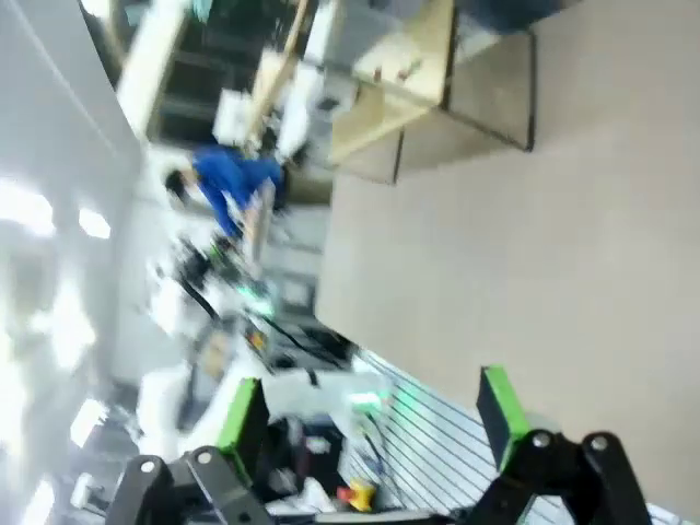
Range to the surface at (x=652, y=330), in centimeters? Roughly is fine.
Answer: 30 cm
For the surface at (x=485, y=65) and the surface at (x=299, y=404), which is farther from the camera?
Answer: The surface at (x=299, y=404)
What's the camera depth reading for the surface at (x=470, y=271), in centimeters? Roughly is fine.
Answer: 58 cm
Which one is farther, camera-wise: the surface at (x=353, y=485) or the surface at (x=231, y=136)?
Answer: The surface at (x=231, y=136)
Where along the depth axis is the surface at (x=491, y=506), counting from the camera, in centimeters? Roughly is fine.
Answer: 7 cm
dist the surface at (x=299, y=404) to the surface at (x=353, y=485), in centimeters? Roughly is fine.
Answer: 28 cm
